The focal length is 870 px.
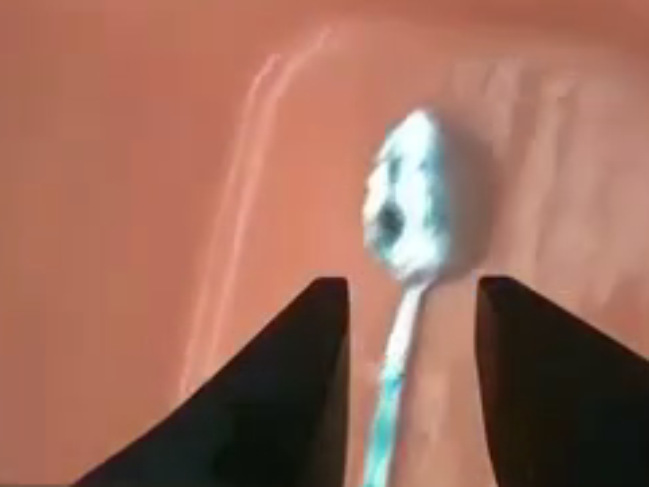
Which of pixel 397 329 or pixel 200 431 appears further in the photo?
pixel 397 329

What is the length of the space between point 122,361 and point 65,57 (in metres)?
0.099

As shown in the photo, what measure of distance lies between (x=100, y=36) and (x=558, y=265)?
149mm

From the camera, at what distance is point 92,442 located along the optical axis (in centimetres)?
27.2

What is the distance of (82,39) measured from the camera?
0.230 m

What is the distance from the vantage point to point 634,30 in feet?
0.764

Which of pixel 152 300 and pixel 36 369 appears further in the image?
pixel 152 300

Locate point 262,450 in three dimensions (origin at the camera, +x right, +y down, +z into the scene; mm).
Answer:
(-4, 15, 65)

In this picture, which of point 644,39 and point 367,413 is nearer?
point 644,39

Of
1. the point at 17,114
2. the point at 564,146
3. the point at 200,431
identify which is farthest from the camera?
the point at 564,146

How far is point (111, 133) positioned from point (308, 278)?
8.2 centimetres

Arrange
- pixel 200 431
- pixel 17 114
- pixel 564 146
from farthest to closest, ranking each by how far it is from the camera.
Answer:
pixel 564 146 → pixel 17 114 → pixel 200 431

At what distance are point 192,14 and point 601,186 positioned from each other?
0.436 feet

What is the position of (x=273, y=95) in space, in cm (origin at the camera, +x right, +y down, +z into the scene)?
(-1.8, -5.1, 29.5)

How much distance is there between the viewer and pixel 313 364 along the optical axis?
8.0 cm

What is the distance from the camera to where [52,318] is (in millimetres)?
246

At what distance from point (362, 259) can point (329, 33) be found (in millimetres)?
75

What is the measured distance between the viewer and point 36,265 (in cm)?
23.6

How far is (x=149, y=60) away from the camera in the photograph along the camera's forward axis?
10.01 inches

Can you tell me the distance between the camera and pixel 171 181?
0.911 ft

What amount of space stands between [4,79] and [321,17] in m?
0.107

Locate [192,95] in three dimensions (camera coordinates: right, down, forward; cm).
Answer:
(-4.2, -4.8, 27.6)

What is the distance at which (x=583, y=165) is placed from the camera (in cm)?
26.1
